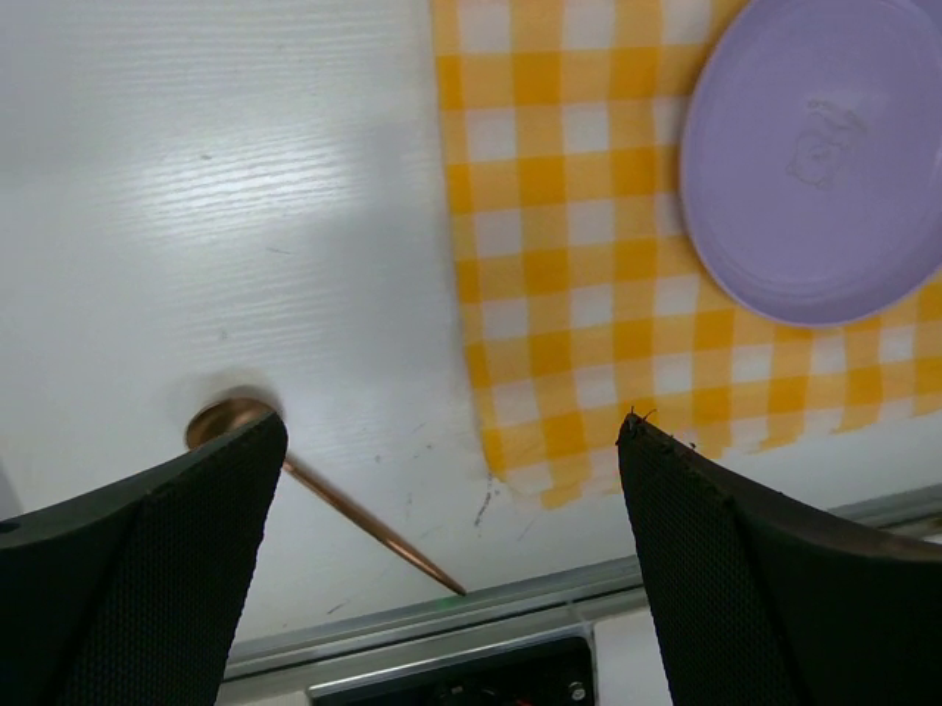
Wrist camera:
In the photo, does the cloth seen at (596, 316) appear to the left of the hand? nope
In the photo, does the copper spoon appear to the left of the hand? yep
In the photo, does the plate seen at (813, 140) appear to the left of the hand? nope
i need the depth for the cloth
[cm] 33.9
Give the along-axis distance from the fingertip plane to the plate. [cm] 22.2
